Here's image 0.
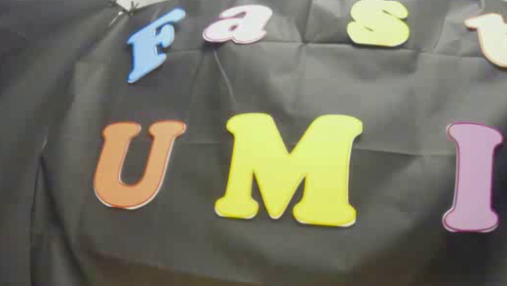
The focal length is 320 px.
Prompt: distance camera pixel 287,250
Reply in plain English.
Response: 70.7cm.

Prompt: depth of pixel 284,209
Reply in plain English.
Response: It's about 75.4cm away.

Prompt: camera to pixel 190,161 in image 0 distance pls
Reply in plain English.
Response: Estimated at 87.7cm.

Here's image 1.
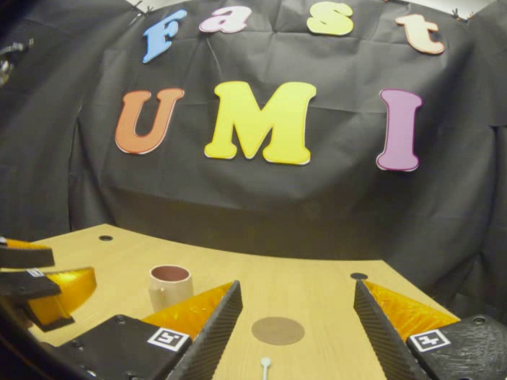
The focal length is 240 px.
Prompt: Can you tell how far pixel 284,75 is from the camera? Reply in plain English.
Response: Somewhere near 71.9cm.

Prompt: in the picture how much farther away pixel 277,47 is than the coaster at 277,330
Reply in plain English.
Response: 35.8cm behind.

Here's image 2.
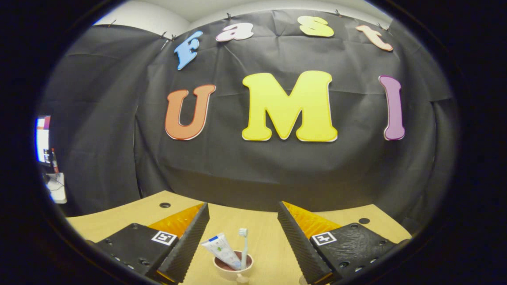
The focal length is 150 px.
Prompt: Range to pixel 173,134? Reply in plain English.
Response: That's 64.0cm.

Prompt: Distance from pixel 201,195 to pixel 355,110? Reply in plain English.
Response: Roughly 80.6cm.

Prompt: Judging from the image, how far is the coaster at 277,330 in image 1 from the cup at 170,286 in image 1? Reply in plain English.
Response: Somewhere around 22.2cm.

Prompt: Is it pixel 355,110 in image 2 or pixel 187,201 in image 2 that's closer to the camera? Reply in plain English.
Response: Pixel 355,110 in image 2 is nearer the lens.

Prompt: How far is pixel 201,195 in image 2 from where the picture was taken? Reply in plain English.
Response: 61.3cm, roughly.

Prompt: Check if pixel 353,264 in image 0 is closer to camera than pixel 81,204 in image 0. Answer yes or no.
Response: Yes.

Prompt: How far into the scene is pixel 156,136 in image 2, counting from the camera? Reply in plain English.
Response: 67.1cm.

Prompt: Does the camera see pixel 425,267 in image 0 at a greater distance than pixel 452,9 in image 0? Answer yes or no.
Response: No.

